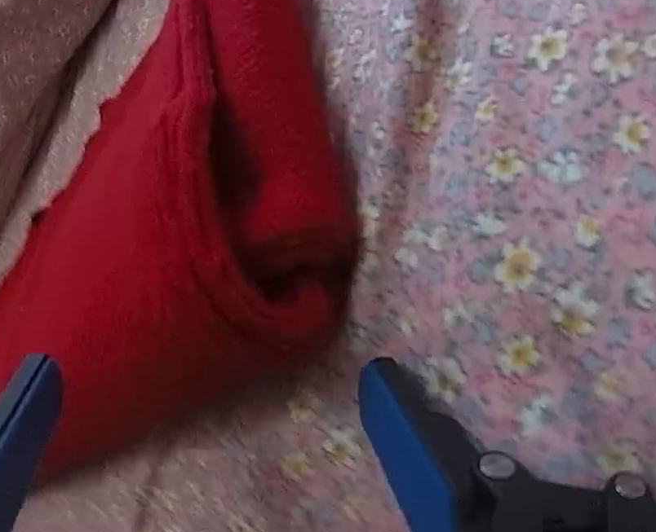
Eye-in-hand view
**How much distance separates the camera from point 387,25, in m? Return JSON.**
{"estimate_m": 0.14}

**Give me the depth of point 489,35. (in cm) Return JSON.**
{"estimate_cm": 11}

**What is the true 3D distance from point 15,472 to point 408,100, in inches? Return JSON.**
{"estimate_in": 5}

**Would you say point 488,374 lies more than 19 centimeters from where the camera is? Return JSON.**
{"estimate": false}

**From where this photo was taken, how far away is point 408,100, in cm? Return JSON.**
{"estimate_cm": 13}

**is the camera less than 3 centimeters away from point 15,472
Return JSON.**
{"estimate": false}

